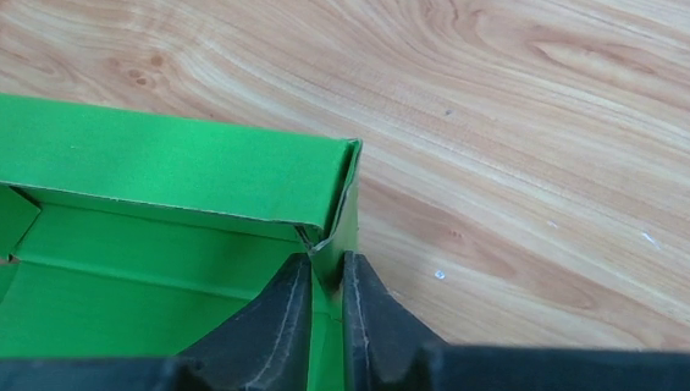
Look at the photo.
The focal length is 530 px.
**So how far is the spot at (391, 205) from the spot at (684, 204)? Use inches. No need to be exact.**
Estimated: 4 inches.

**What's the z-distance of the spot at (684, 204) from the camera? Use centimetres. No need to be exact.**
Its depth is about 19 centimetres.

